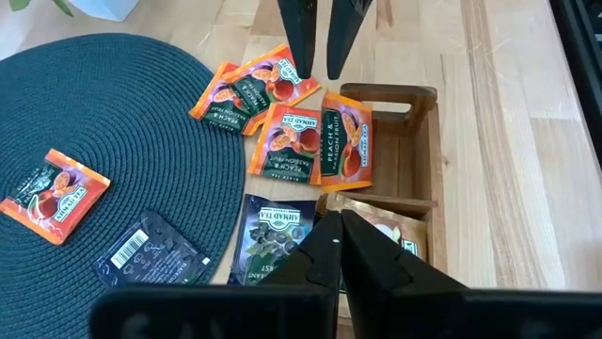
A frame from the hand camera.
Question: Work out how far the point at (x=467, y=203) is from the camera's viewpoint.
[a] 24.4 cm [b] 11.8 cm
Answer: a

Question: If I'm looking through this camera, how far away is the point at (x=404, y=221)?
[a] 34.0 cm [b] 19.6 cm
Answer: b

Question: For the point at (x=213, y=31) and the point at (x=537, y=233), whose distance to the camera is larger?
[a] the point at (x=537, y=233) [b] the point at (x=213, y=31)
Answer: b

